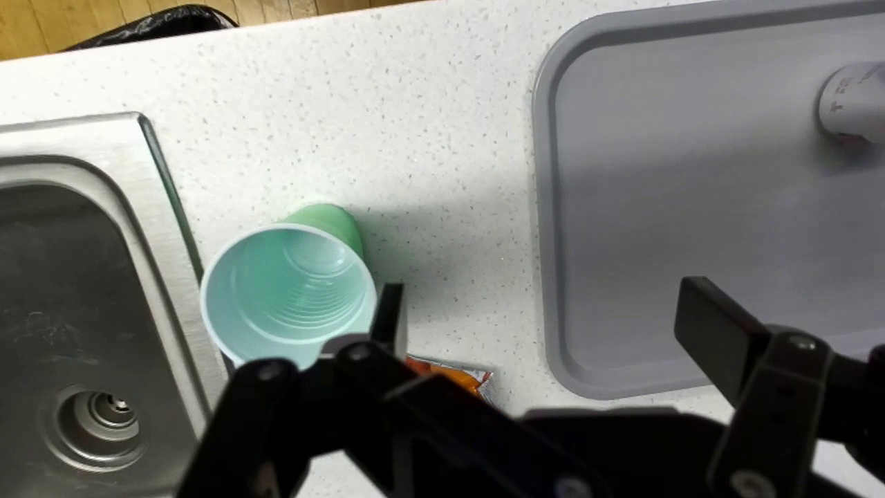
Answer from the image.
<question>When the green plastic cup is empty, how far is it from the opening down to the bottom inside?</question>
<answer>11.5 cm</answer>
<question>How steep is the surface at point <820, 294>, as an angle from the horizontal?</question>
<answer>1°</answer>
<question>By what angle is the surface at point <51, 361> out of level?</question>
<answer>5°</answer>
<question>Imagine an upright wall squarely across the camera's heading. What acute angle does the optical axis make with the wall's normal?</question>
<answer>71°</answer>
